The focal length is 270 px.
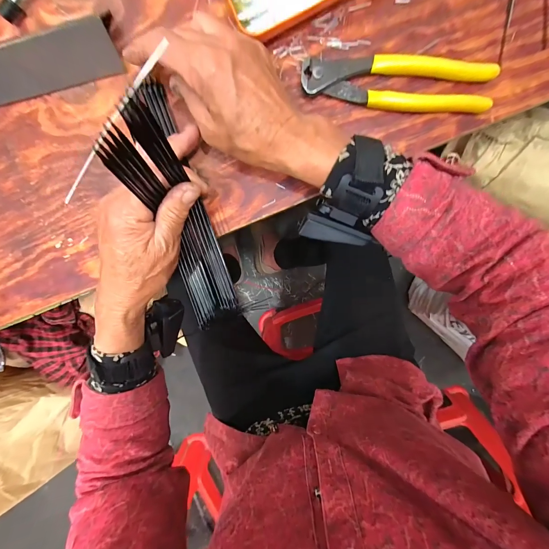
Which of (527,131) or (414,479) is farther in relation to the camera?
(527,131)

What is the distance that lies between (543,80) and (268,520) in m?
0.46

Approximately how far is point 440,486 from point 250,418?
1.220ft

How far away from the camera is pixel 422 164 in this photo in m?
0.21

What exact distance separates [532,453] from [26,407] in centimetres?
83.7

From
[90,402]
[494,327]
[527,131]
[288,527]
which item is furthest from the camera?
[527,131]

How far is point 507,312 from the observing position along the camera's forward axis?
0.20 m

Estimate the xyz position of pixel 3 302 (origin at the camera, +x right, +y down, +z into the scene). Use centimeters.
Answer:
(-29.2, 3.0, 28.9)

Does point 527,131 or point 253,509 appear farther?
point 527,131

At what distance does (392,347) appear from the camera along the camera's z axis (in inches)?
19.14

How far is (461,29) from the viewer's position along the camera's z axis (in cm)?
23.9

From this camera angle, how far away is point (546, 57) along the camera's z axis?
0.776 feet

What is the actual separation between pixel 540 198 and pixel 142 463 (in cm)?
67.8

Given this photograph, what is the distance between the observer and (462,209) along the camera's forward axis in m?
0.20

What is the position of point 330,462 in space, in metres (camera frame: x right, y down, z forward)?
(0.052, 0.177, 0.253)

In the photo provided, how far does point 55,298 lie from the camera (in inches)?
11.21

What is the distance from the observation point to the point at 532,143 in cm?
42.0

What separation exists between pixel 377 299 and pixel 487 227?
297 mm

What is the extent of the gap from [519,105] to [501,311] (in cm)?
19.5

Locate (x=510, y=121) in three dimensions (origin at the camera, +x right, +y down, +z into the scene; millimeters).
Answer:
(360, -234, 410)

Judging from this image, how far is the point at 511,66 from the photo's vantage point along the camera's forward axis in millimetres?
239

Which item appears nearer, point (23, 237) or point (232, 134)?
point (232, 134)

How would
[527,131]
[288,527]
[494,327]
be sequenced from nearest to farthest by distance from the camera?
[494,327] → [288,527] → [527,131]
